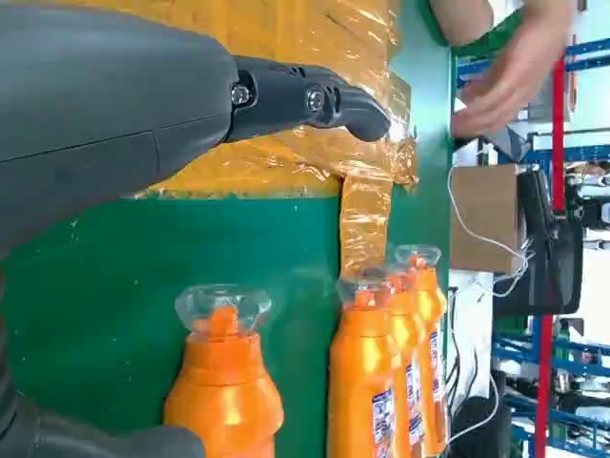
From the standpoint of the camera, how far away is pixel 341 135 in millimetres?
460

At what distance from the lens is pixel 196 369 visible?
27.6cm

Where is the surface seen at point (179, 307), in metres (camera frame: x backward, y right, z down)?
(-0.287, -0.090, 0.056)

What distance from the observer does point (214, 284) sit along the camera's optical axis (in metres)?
0.326

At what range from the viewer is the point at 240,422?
26.9cm

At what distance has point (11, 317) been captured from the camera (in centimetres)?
20.5

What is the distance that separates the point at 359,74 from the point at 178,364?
15.00 inches

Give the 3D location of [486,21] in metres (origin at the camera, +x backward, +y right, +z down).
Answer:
(-0.694, 0.302, -0.346)

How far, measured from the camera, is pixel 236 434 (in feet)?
0.876

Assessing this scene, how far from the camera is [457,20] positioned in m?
0.691

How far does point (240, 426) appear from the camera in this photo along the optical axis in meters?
0.269

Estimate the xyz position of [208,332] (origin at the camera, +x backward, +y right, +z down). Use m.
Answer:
(-0.280, -0.067, 0.072)

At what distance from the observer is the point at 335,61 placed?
451mm
